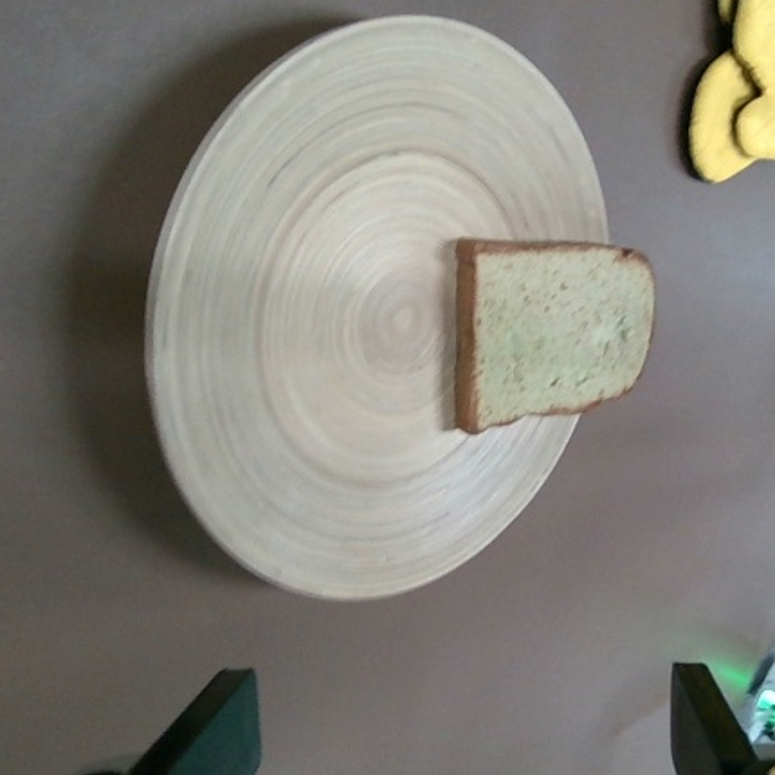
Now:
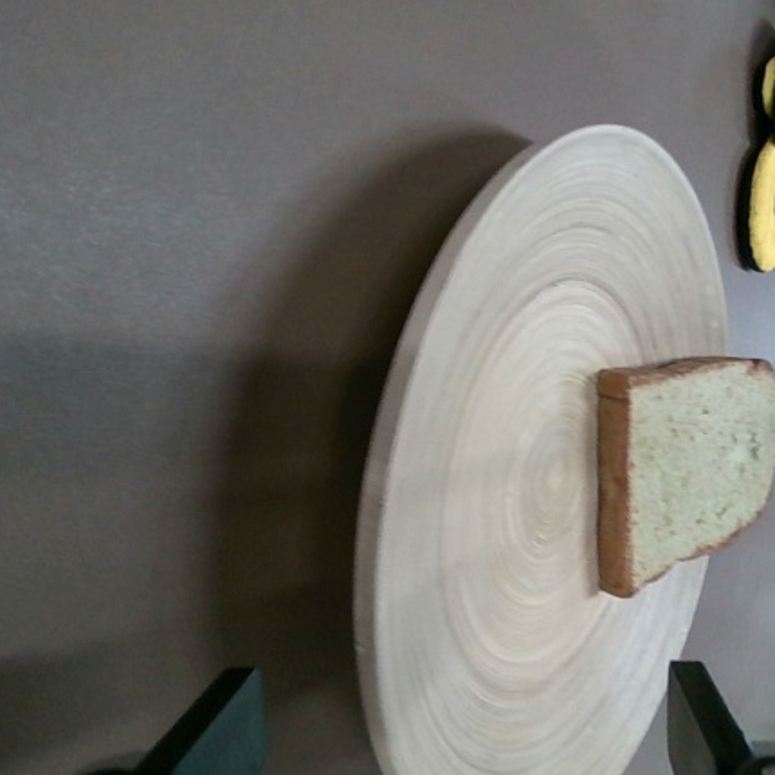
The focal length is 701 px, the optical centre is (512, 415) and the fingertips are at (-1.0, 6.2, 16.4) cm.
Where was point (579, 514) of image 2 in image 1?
[432, 358]
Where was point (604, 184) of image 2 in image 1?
[438, 70]
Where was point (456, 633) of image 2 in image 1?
[277, 414]
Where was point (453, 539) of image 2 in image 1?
[275, 341]
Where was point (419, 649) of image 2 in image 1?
[225, 409]
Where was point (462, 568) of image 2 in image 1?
[286, 366]
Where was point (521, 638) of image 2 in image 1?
[358, 442]
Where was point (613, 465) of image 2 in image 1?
[464, 320]
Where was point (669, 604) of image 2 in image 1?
[529, 455]
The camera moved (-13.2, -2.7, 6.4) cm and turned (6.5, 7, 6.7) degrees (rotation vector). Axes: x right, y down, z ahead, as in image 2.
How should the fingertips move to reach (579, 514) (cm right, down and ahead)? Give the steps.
Match in image 1: (432, 358)
Lens distortion: small
Without the rotation = (432, 358) rotated by (-6.5, -7, -6.7) degrees = (342, 452)
Shift in x = 342 - 579 = -237 px
Pixels from centre = 342 - 512 = -170 px
Depth = (focal length × move right - pixels from centre × move ahead) / shift = (701 × (-13.2) - (-170) × 6.4) / (-237) = (-9253.2 - (-1088)) / (-237) = -8165.2 / (-237) = 34.5 cm
Right of the camera = (x - centre x) × depth / focal length = (579 - 512) × 34.5 / 701 = 3.3 cm
Down from the camera = (y - centre y) × depth / focal length = (514 - 415) × 34.5 / 701 = 4.9 cm
From the fingertips = (right, down, depth) - fingertips = (3.3, 4.9, 34.5) - (-1.0, 6.2, 16.4) = (4.3, -1.3, 18.1) cm
Would closing now pinch that exact spot? no
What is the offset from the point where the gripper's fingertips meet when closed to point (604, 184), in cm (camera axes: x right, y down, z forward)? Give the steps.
Match in image 1: (438, 70)
Lens distortion: small
Without the rotation = (438, 70) rotated by (-6.5, -7, -6.7) degrees = (321, 173)
Shift in x = 321 - 604 = -283 px
Pixels from centre = 321 - 512 = -191 px
Depth = (focal length × move right - pixels from centre × move ahead) / shift = (701 × (-13.2) - (-191) × 6.4) / (-283) = (-9253.2 - (-1222.4)) / (-283) = -8030.8 / (-283) = 28.4 cm
Right of the camera = (x - centre x) × depth / focal length = (604 - 512) × 28.4 / 701 = 3.7 cm
Down from the camera = (y - centre y) × depth / focal length = (184 - 415) × 28.4 / 701 = -9.4 cm
From the fingertips = (right, down, depth) - fingertips = (3.7, -9.4, 28.4) - (-1.0, 6.2, 16.4) = (4.7, -15.6, 12.0) cm
Would closing now pinch that exact spot? no
